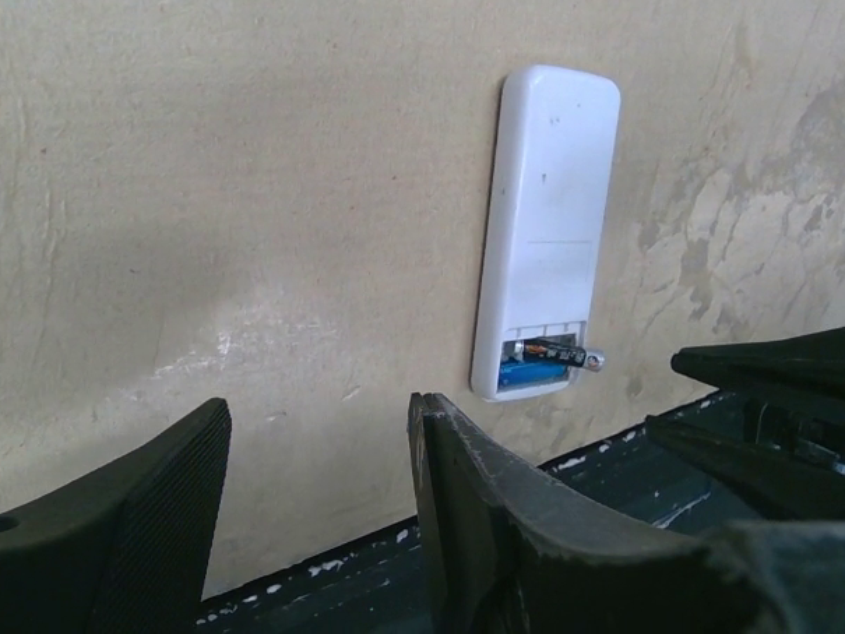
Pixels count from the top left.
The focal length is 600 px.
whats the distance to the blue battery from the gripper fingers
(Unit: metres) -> About 0.126 m
